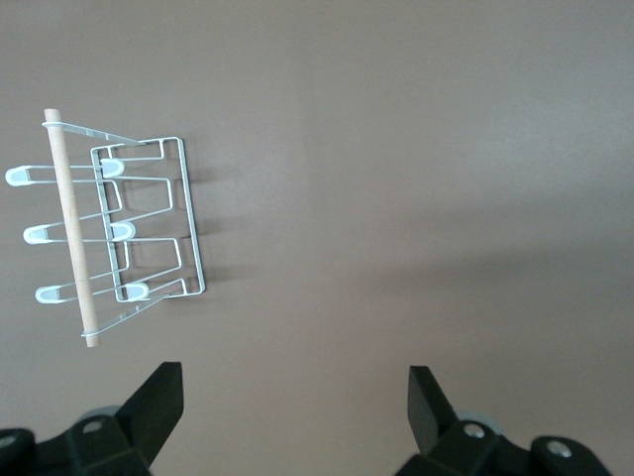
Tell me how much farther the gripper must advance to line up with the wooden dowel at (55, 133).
23.3 centimeters
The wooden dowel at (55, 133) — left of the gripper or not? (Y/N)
Y
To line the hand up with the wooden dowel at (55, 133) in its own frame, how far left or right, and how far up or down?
left 25.6 centimeters and up 15.2 centimeters
